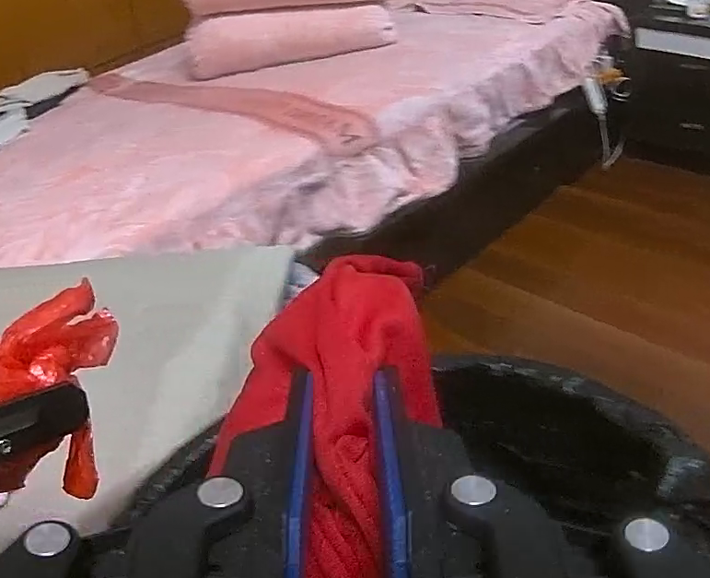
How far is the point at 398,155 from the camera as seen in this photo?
1083 millimetres

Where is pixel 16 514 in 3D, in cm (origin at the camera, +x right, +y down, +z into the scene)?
(-23.8, 16.6, 32.8)

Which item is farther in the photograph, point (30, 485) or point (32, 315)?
point (30, 485)

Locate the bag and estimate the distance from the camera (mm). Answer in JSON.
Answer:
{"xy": [30, 357], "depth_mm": 180}

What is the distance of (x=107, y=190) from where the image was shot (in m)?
0.93

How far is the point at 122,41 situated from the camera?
306.9 cm

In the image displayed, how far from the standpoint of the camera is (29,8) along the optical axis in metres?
2.58

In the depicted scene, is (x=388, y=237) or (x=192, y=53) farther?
(x=192, y=53)

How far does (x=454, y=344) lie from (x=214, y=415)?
784mm

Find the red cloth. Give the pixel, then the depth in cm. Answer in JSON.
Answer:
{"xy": [353, 412], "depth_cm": 12.6}

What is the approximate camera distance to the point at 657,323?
3.449 ft

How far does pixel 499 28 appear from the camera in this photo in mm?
1450

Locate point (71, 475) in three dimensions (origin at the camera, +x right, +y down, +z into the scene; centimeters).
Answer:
(-9.6, 6.6, 17.0)

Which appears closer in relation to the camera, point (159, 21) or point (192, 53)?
point (192, 53)

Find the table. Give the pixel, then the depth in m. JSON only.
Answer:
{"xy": [178, 320], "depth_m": 0.497}

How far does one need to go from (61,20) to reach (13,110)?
1.57 metres

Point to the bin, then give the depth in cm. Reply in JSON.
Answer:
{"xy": [620, 440], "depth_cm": 29.2}

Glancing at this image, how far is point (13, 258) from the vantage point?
0.77m

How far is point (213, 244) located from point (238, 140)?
0.25 metres

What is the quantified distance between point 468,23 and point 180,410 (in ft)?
4.90

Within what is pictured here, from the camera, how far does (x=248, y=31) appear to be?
4.539ft
